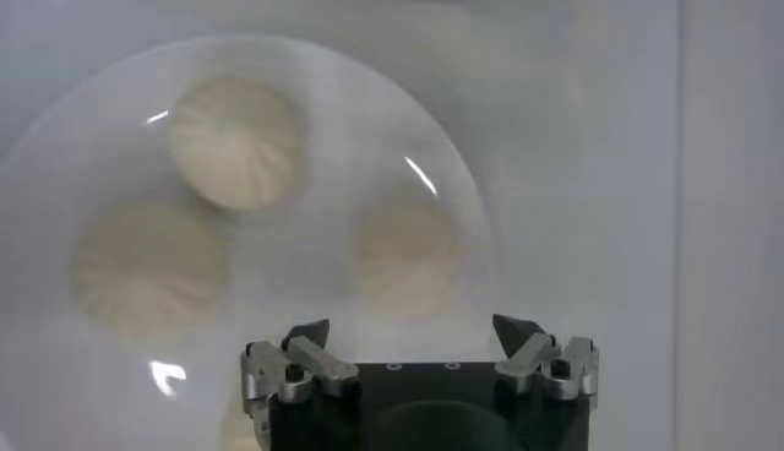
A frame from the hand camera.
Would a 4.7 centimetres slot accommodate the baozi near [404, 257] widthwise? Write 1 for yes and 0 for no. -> 0
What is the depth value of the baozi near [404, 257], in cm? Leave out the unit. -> 30.6
